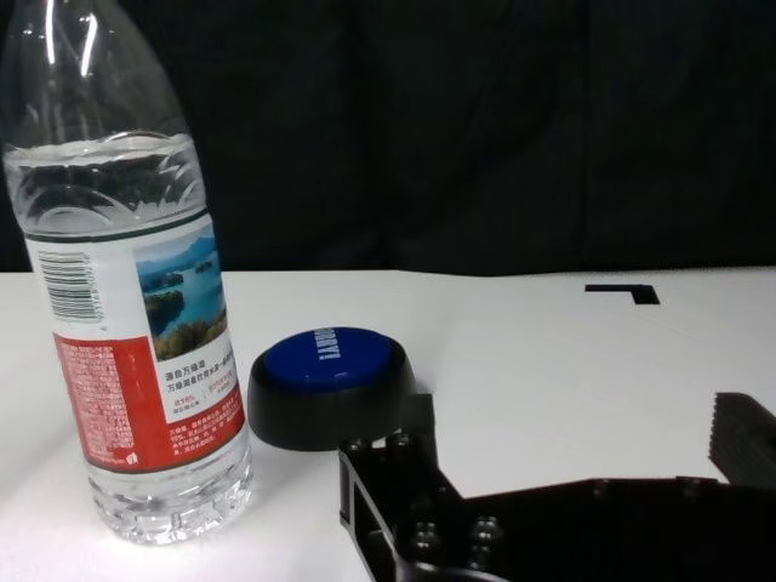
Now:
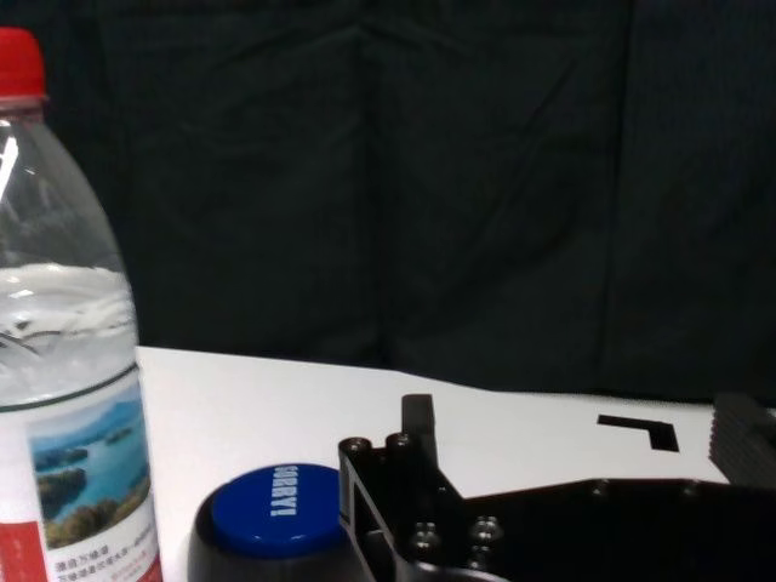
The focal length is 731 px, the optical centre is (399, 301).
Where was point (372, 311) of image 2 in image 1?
[369, 217]
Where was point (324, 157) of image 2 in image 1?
[312, 70]
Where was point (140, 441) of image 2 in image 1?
[218, 279]
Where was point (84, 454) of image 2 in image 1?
[180, 278]
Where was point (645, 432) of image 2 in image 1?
[628, 293]
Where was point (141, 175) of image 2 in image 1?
hidden
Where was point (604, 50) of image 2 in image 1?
out of view
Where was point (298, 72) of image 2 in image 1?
out of view
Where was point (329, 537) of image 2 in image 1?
[372, 372]
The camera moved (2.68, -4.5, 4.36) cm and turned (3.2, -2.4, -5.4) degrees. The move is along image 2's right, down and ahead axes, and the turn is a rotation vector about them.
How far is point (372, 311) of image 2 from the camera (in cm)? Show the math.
Same point in image 1: (369, 217)
Lens distortion: small
Without the rotation = (369, 217) rotated by (-3.2, 2.4, 5.4) degrees = (406, 257)
Parallax in y = 257 − 311 = -54 px
Pixels from centre = 257 − 301 = -44 px
Depth = (focal length × move down − pixels from centre × move ahead) ÷ parallax = (731 × (-4.5) − (-44) × 4.36) ÷ (-54) = (-3289.5 − (-191.84)) ÷ (-54) = -3097.66 ÷ (-54) = 57.4 cm
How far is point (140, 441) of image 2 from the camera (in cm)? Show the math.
Same point in image 1: (218, 279)
Lens distortion: small
Without the rotation = (218, 279) rotated by (-3.2, 2.4, 5.4) degrees = (251, 304)
Parallax in y = 304 − 441 = -137 px
Pixels from centre = 304 − 301 = 3 px
Depth = (focal length × move down − pixels from centre × move ahead) ÷ parallax = (731 × (-4.5) − 3 × 4.36) ÷ (-137) = (-3289.5 − 13.08) ÷ (-137) = -3302.58 ÷ (-137) = 24.1 cm
